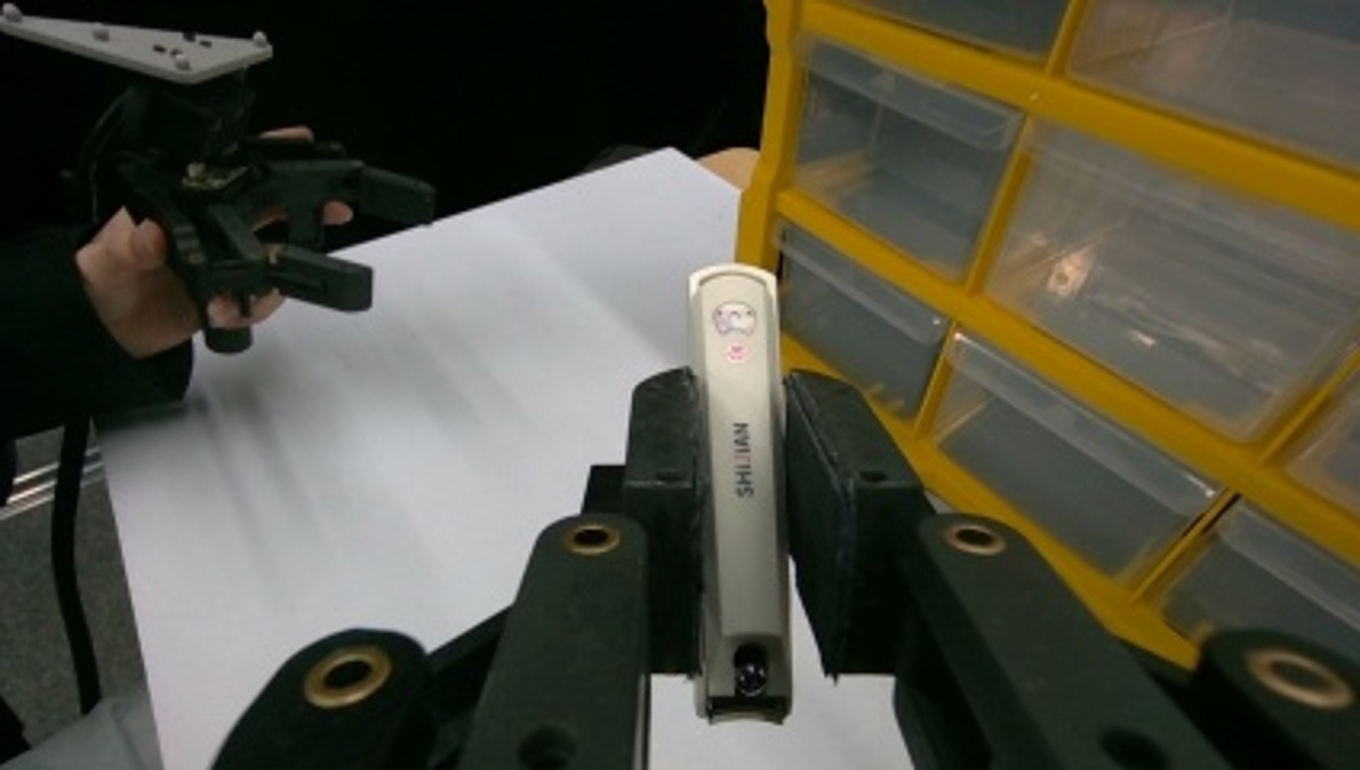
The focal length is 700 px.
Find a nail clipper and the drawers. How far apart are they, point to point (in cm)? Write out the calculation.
Nail clipper: at (739, 495), depth: about 9.7 cm
Drawers: at (1121, 274), depth: about 25.5 cm
Gap across the image: about 16.4 cm
Depth gap = 25.5 - 9.7 = 15.8 cm
Total distance = sqrt(gap across the image^2 + depth gap^2) = sqrt(16.4^2 + 15.8^2) = 22.8 cm
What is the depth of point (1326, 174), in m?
0.19
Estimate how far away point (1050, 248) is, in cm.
27.3
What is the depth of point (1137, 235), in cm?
24.5
